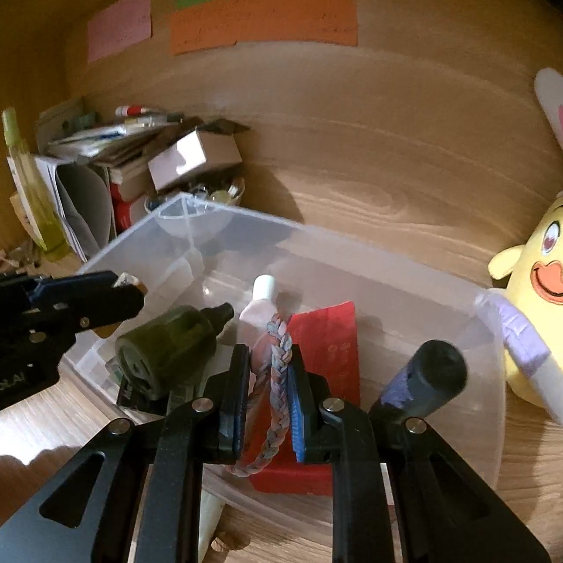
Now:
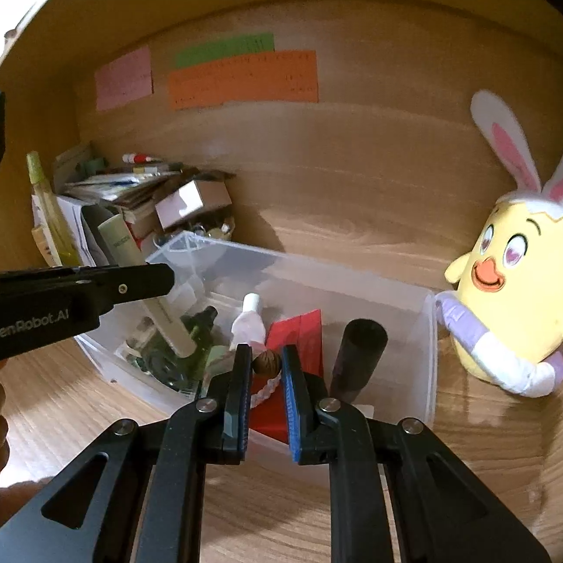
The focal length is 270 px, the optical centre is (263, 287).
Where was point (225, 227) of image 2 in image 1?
[234, 189]
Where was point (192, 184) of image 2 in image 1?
[193, 136]
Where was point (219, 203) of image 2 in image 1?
[227, 161]
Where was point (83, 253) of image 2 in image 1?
[63, 222]
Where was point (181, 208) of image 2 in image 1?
[179, 165]
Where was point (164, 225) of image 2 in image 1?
[158, 186]
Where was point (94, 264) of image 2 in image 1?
[74, 234]
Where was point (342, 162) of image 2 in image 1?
[382, 120]
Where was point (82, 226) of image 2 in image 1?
[58, 189]
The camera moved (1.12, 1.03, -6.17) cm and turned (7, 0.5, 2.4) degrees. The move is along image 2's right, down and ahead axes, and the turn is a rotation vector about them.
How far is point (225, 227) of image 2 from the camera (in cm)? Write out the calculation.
In image 1: (234, 189)
Lens distortion: small
Without the rotation = (234, 189) rotated by (-7, -0.5, -2.4) degrees = (229, 226)
Disparity in x = 229 - 225 = 4 px, too small to triangulate
Depth: about 32.3 cm
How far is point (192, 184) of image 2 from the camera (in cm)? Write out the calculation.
In image 1: (193, 136)
Lens distortion: too large to triangulate
Depth: about 29.0 cm
